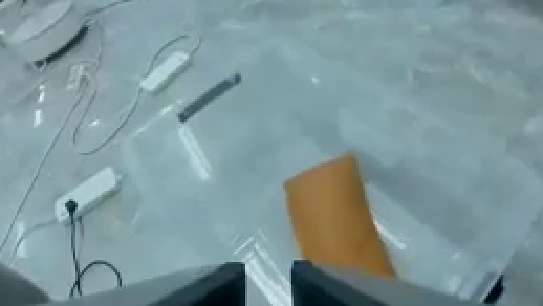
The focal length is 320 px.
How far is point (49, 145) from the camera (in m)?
1.157
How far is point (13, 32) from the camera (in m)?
1.621
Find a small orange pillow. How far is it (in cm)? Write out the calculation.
Location: (326, 198)
Edges: (298, 238), (369, 214)
Size in the image = √((369 - 298)² + (238 - 214)²) = 75 px
True size ≈ 15.5 cm
Depth = focal length × true size / size in the image = 320 × 15.5 / 75 = 66.1 cm
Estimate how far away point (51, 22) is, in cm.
159.5
